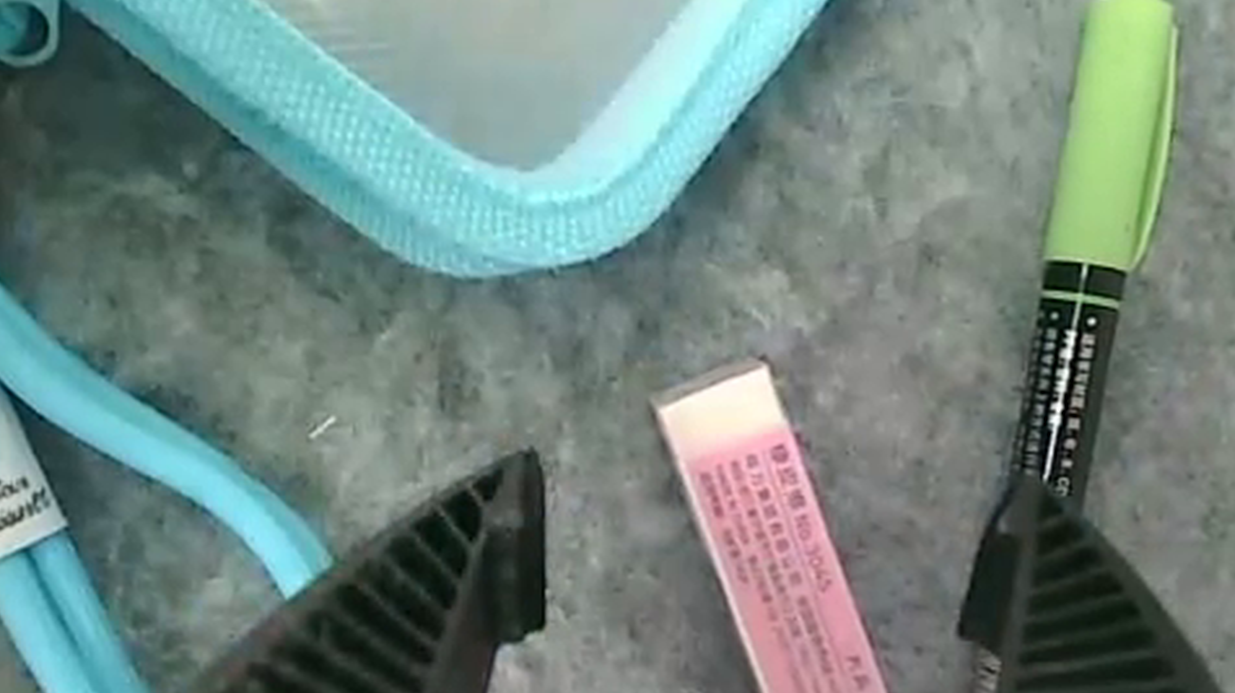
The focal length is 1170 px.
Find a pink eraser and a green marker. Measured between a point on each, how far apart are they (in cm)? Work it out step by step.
Pink eraser: at (784, 585), depth ≈ 15.9 cm
Green marker: at (1072, 388), depth ≈ 17.3 cm
Offset in the image plane ≈ 5.1 cm
Depth offset = 17.3 − 15.9 = 1.4 cm
Straight-line distance = √(offset in the image plane² + depth offset²) = √(5.1² + 1.4²) = 5.3 cm
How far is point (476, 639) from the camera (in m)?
0.110
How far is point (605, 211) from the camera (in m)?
0.149
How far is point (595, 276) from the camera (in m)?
0.170
